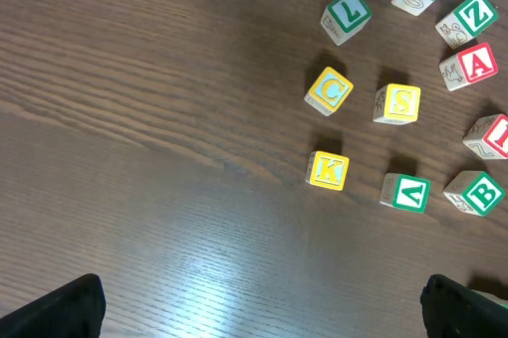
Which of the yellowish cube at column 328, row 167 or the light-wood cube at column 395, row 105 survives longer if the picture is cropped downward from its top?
The yellowish cube.
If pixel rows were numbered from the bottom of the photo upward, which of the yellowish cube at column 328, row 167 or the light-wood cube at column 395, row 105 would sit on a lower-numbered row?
The yellowish cube.
